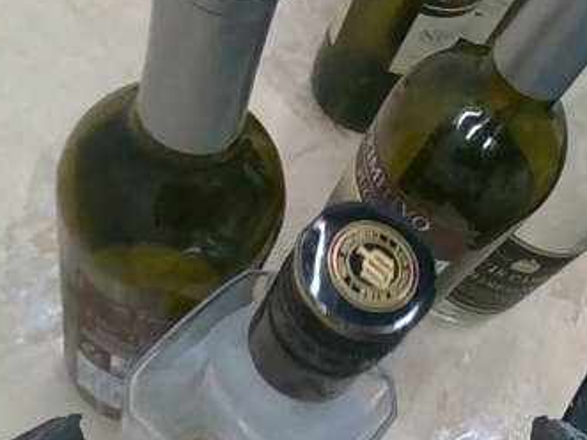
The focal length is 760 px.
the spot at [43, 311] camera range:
408 millimetres.
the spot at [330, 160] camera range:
502 millimetres.
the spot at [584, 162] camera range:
329 millimetres.
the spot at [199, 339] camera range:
208 millimetres.
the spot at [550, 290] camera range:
496 millimetres.
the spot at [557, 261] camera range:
383 millimetres.
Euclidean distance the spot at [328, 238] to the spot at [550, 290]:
391 millimetres.
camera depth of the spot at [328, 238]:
144 millimetres.
